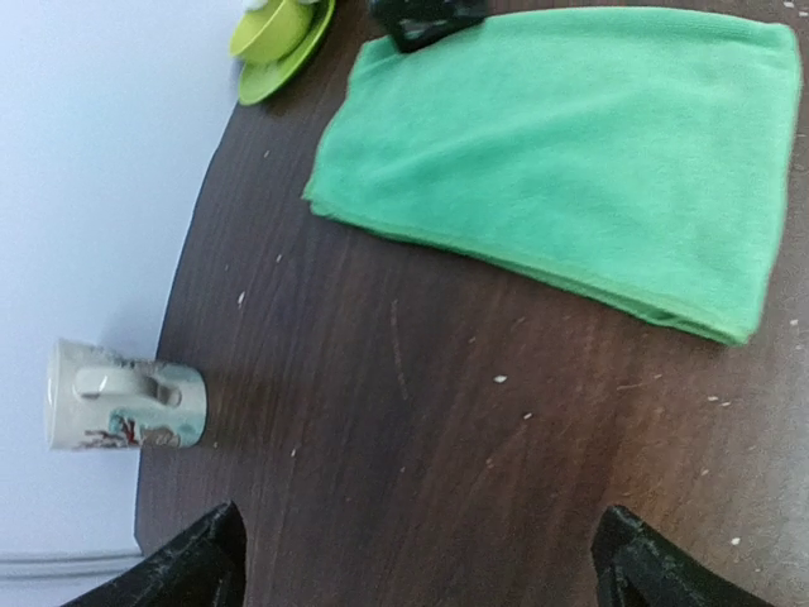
The sideways direction that takes the gripper toward the green towel at pixel (x=597, y=152) is right.
Since the green towel at pixel (x=597, y=152) won't move, the mug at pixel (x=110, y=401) must go to the right in the image to meet it.
In distance from the camera, the mug compared with the green towel at pixel (x=597, y=152) is farther.
